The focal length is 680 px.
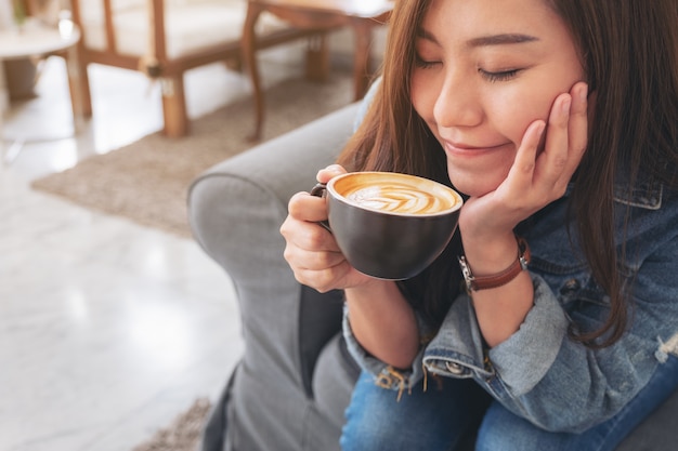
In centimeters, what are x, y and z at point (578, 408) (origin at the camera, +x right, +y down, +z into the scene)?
(27, 21, 78)

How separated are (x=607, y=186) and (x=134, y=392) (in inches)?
46.9

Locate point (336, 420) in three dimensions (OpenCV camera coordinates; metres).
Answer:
(0.00, 0.30, 1.03)

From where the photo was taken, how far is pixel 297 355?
1.08m

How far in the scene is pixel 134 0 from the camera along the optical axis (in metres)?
3.37

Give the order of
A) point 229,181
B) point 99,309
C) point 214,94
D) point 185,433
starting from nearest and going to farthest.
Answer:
point 229,181 < point 185,433 < point 99,309 < point 214,94

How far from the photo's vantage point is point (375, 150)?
836 mm

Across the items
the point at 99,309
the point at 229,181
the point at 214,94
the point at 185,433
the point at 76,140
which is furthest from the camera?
the point at 214,94

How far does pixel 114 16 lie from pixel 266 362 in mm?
2480

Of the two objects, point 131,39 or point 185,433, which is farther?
point 131,39

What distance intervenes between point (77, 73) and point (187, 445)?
219 centimetres

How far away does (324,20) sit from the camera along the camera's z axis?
2.70 meters

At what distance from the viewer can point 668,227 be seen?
0.78 m

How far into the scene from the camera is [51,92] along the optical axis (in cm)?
350

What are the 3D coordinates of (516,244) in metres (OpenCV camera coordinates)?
(0.19, 0.02, 0.74)

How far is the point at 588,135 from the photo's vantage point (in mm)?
729

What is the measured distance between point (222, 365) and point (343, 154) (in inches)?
36.4

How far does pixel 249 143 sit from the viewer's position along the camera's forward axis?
9.81ft

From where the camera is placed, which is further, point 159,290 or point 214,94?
point 214,94

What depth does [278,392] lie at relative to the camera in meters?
1.14

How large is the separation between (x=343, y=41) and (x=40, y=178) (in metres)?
2.41

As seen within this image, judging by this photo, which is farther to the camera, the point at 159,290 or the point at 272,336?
the point at 159,290

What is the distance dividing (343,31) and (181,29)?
1623 millimetres
